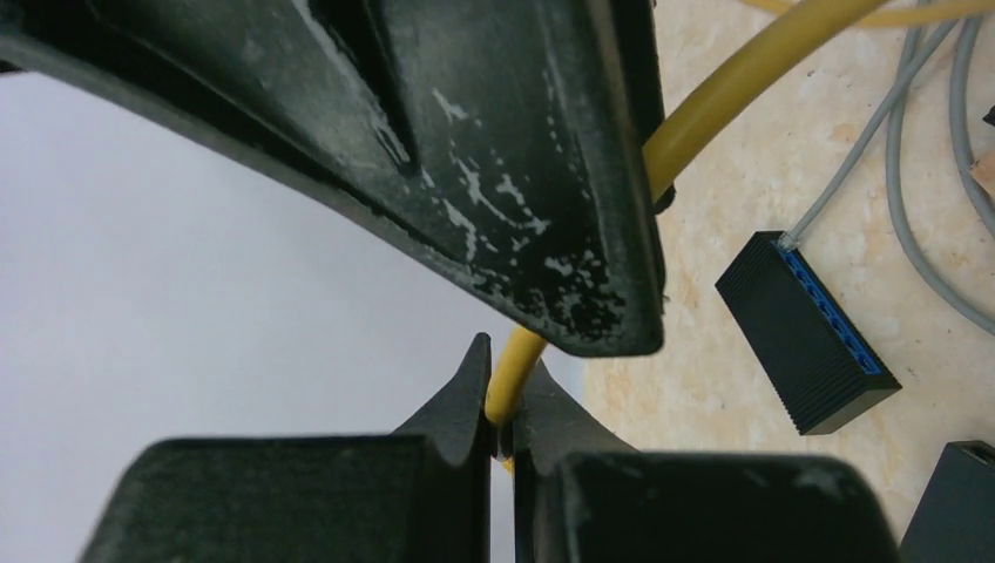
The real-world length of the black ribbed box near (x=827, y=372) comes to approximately 14.2cm.
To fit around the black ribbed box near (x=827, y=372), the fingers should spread 6.8cm.
